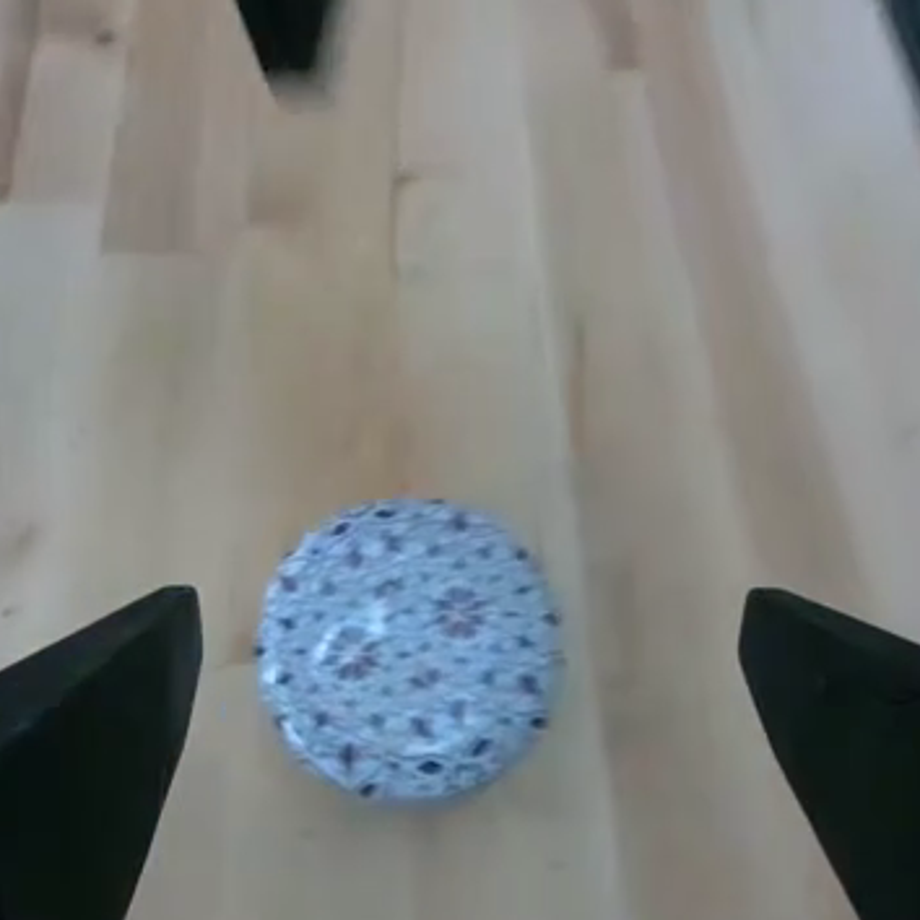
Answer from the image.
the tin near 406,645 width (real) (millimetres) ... 59
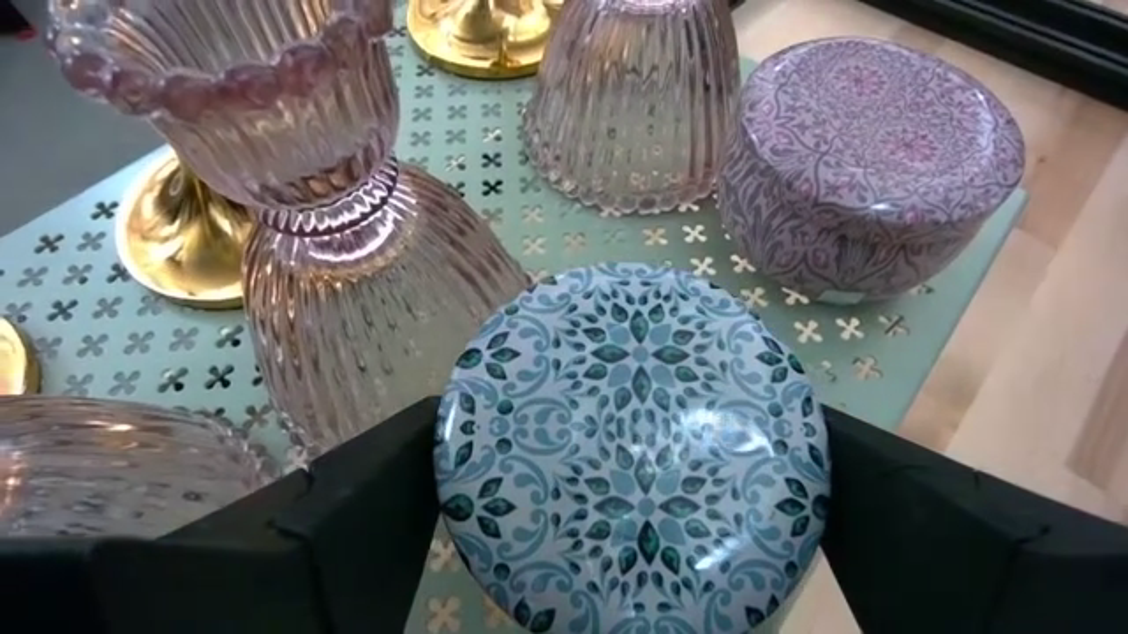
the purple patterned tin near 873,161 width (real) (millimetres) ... 54
